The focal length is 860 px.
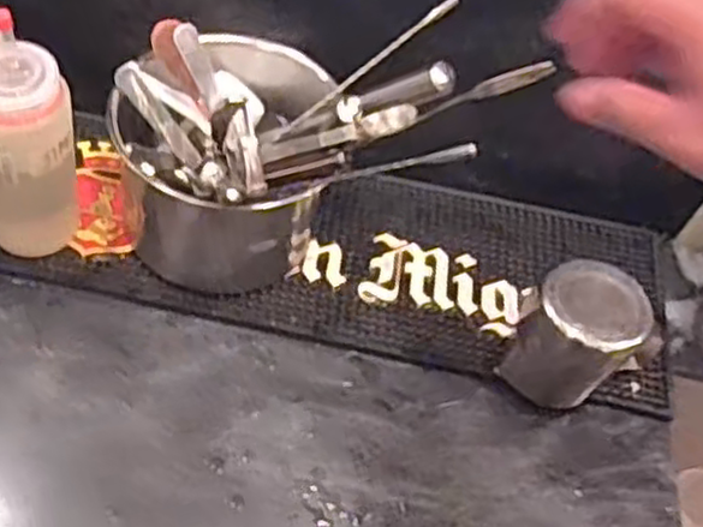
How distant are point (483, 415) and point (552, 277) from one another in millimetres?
116

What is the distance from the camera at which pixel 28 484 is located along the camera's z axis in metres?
0.550

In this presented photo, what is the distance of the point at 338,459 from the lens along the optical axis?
2.009ft

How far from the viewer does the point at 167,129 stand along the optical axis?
64.9 cm

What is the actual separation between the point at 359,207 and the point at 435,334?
0.129 metres

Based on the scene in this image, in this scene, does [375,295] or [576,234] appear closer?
[375,295]

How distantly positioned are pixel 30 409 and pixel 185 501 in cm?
12.8

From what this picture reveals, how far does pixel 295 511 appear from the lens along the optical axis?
0.583 meters

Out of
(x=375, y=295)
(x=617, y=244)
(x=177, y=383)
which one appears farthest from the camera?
(x=617, y=244)

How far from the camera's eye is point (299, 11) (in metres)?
0.632

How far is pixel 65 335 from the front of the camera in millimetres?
625

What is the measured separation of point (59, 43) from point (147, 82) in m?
0.109

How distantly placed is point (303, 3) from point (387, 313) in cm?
24.5

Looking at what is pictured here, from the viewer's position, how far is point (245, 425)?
2.014 feet

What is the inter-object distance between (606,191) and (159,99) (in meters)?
0.381

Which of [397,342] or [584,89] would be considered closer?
[584,89]

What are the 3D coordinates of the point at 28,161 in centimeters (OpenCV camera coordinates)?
(-22.3, -7.1, 56.5)

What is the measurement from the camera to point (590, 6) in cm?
42.3

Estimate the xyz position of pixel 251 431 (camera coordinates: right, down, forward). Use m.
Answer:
(-0.073, 0.121, 0.612)

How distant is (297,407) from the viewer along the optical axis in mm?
630

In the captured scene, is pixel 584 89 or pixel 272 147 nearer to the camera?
pixel 584 89

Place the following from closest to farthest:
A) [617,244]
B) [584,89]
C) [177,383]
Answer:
[584,89], [177,383], [617,244]

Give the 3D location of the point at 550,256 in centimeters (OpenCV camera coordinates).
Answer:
(16.4, -0.5, 77.0)
